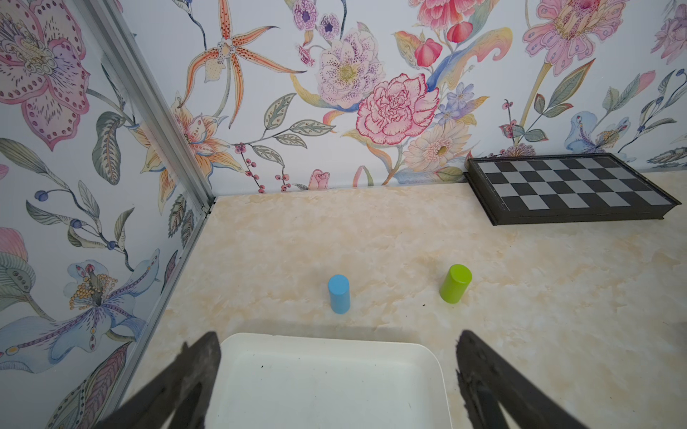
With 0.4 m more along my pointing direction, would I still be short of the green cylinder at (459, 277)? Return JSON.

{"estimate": false}

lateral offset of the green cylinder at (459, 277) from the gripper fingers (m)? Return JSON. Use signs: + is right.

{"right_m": 0.163}

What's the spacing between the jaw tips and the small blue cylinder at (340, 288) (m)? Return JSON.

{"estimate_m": 0.239}

